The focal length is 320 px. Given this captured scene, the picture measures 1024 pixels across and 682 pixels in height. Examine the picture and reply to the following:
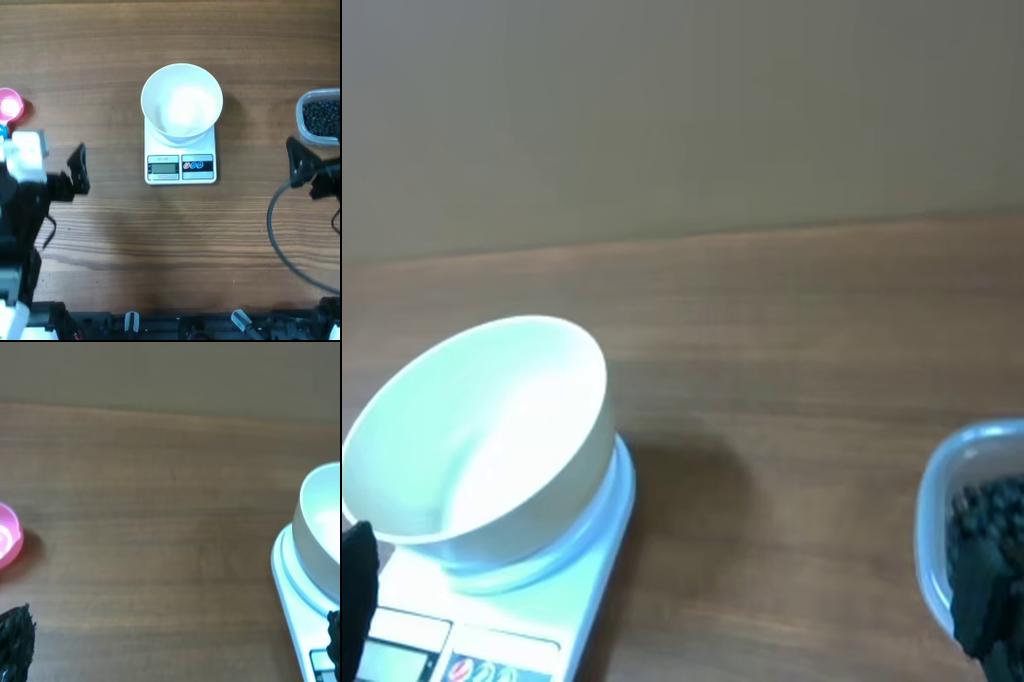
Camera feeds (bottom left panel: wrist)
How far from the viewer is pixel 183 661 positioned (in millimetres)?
290

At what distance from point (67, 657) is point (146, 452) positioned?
301 millimetres

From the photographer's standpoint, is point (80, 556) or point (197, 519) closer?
point (80, 556)

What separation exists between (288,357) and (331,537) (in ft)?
1.024

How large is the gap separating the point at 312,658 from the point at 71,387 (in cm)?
50.4

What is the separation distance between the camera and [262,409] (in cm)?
56.1

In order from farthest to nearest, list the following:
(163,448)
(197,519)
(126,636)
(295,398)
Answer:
1. (295,398)
2. (163,448)
3. (197,519)
4. (126,636)

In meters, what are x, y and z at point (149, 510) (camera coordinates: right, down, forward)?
(-0.026, -0.002, 0.408)

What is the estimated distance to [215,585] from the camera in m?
0.344

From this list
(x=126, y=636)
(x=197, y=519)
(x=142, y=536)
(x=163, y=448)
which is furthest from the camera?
(x=163, y=448)

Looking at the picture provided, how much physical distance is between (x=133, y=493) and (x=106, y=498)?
3.6 cm

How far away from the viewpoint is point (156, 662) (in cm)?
28.7

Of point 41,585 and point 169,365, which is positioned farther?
point 169,365

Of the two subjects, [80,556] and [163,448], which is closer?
[80,556]

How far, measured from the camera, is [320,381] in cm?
52.5

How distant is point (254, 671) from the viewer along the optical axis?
0.287m

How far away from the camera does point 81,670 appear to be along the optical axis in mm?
279

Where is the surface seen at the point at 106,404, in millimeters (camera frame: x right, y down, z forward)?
(-107, -183, 545)

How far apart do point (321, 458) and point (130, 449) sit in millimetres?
314

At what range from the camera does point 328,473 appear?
1.101 ft

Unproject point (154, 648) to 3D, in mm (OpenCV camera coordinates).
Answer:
(-15, 127, 295)

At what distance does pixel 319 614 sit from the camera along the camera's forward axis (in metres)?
0.304

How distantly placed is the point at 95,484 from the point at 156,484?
82 millimetres
